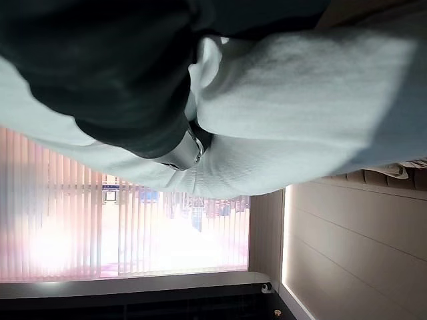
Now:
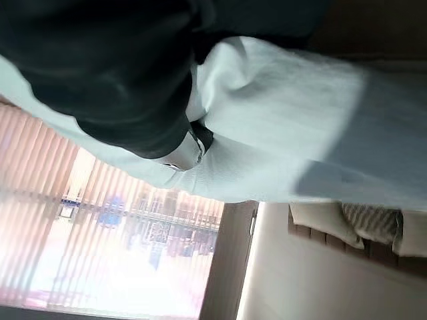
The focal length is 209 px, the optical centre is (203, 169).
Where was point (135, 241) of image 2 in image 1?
[176, 210]
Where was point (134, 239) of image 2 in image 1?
[175, 208]
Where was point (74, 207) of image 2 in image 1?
[115, 190]
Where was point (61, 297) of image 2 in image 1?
[128, 265]
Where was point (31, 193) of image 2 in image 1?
[75, 185]
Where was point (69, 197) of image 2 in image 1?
[108, 182]
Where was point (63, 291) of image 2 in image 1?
[128, 261]
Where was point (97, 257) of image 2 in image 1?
[147, 229]
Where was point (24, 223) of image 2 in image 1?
[79, 212]
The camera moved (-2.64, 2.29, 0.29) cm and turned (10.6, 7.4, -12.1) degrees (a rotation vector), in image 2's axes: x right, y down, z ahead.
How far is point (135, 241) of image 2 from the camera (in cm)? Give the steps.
Same point in image 1: (176, 210)
Lens distortion: small
Without the rotation = (176, 210) rotated by (-10.6, -7.4, 12.1) degrees = (133, 243)
Parallax in x = 133 - 135 = -2 px, too small to triangulate
Depth by eye ~ 183.6 cm
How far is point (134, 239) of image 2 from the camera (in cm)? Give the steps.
Same point in image 1: (175, 208)
Lens distortion: small
Without the rotation = (175, 208) rotated by (-10.6, -7.4, 12.1) degrees = (132, 241)
Parallax in x = 132 - 134 = -2 px, too small to triangulate
Depth by eye ~ 183.3 cm
